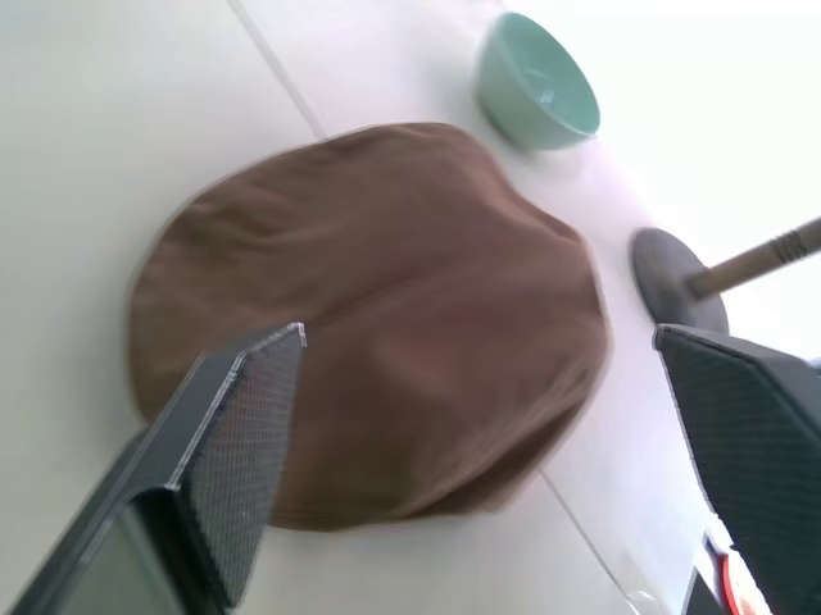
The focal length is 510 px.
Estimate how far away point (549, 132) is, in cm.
45.0
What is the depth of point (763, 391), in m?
0.07
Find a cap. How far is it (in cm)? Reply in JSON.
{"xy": [385, 309], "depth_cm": 21.1}
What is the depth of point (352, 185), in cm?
24.9
